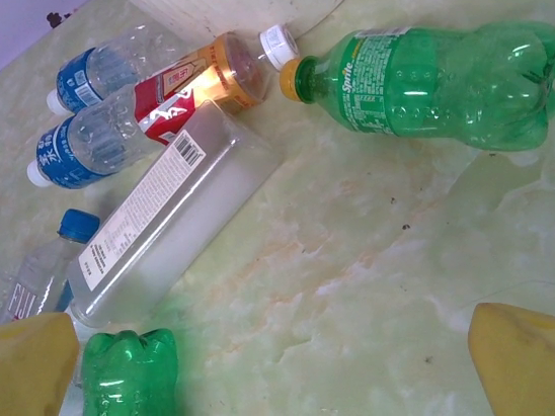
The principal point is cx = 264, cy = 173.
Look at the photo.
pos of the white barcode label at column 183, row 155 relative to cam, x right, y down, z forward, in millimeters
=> (-53, -12, 263)
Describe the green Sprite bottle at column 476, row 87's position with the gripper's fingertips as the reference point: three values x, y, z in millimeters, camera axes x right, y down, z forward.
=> (95, -76, 86)
